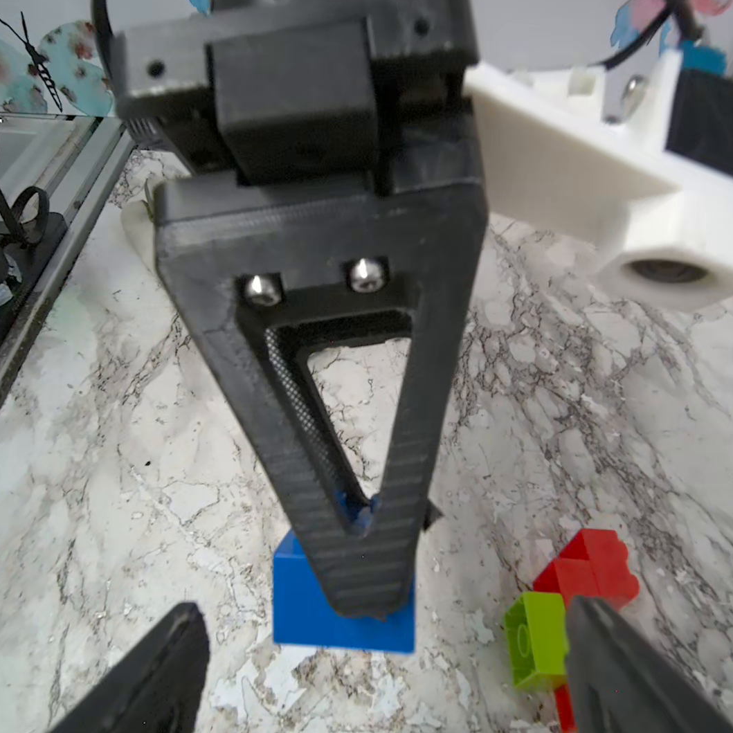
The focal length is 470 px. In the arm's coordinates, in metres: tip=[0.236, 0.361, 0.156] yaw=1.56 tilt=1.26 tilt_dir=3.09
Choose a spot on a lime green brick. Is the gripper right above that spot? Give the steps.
Lime green brick: at (533, 622)
Going straight down, the gripper lands at: (379, 630)
Error right in the picture ≈ 0.087 m
Error up in the picture ≈ 0.043 m
Picture right, in the arm's axes = (cos(yaw), sin(yaw)) = (cos(1.56), sin(1.56)) = (0.011, 1.000)
Picture up, in the arm's axes = (-sin(yaw), cos(yaw)) = (-1.000, 0.011)
Move = error right × picture right + error up × picture up = 0.087 × (0.011, 1.000) + 0.043 × (-1.000, 0.011) = (-0.042, 0.087) m
Target = tip + move = (0.236, 0.361) + (-0.042, 0.087) = (0.194, 0.448) m
Length of the move = √((-0.042)² + 0.087²) = 0.097 m
Lined up (within 0.02 m)? 0.097 ≥ 0.02, so no
